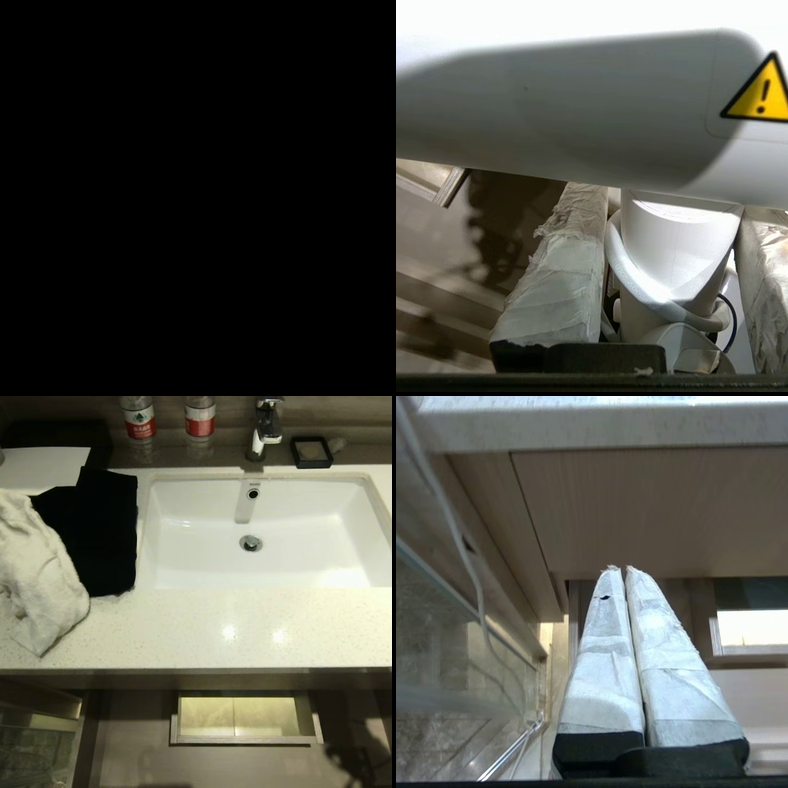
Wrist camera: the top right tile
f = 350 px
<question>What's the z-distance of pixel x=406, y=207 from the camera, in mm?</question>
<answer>The depth is 660 millimeters.</answer>
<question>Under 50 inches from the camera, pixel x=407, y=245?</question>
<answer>Yep.</answer>
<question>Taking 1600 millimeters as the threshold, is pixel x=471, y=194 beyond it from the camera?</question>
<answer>Nope.</answer>
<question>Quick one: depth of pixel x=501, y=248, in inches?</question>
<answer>Close to 28.3 inches.</answer>
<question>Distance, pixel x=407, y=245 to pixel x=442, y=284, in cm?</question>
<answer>My estimate is 9.6 centimeters.</answer>
